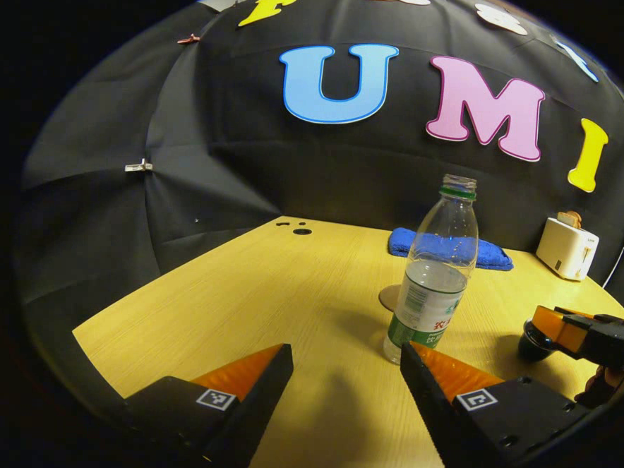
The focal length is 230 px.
**Question:** Tell me the distance from the viewpoint to point (304, 95).
Options: 504 mm | 251 mm
**Answer:** 504 mm

**Question:** Estimate the distance that separates point (449, 159) and point (407, 250).
Options: 1145 mm | 294 mm | 462 mm | 728 mm
**Answer:** 294 mm

**Question:** What is the distance between the camera and point (241, 174)?
Options: 1332 mm | 691 mm
**Answer:** 691 mm

**Question:** Can you see whether point (305, 152) or point (449, 159) is farther from the camera?
Options: point (305, 152) | point (449, 159)
**Answer:** point (305, 152)

**Question:** the depth at point (407, 250)?
Options: 231 mm | 493 mm
**Answer:** 493 mm

